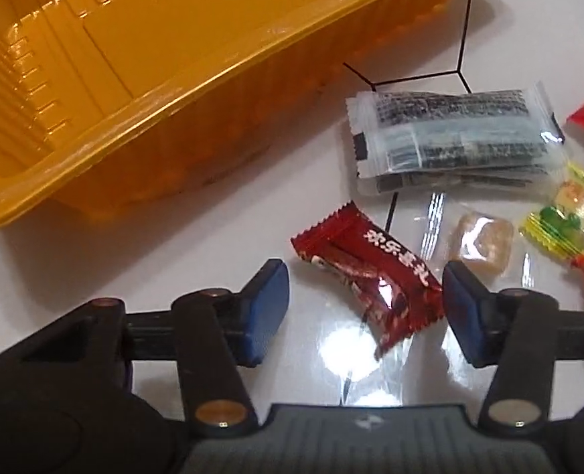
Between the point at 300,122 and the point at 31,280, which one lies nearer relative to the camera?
the point at 31,280

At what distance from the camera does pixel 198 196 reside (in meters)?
0.201

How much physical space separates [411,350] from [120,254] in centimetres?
11.6

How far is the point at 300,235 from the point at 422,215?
53 millimetres

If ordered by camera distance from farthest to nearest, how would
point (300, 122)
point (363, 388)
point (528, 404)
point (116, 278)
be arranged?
point (300, 122) > point (116, 278) > point (363, 388) > point (528, 404)

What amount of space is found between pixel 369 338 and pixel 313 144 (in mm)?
85

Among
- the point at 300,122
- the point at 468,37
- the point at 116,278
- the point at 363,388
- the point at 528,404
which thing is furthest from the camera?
the point at 468,37

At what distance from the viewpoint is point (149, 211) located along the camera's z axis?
0.199 meters

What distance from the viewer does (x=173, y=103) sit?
134 millimetres

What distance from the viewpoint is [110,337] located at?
88 millimetres

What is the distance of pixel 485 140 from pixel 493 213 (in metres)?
0.032

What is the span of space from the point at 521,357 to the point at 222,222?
140 mm

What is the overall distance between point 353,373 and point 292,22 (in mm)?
119

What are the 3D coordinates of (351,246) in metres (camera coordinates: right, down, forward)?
(0.021, 0.003, 0.173)

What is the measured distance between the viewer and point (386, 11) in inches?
7.81

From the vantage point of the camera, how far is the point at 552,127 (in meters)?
0.182

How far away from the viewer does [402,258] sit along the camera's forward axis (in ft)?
0.561

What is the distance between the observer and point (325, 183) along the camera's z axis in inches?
7.93

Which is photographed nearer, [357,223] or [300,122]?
[357,223]

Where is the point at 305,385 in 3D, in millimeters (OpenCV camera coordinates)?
(4, 52, 168)

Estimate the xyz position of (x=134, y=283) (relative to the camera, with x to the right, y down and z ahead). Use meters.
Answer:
(-0.061, 0.019, 0.186)

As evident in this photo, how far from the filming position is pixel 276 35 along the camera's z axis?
144mm

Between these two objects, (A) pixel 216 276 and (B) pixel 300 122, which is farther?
(B) pixel 300 122
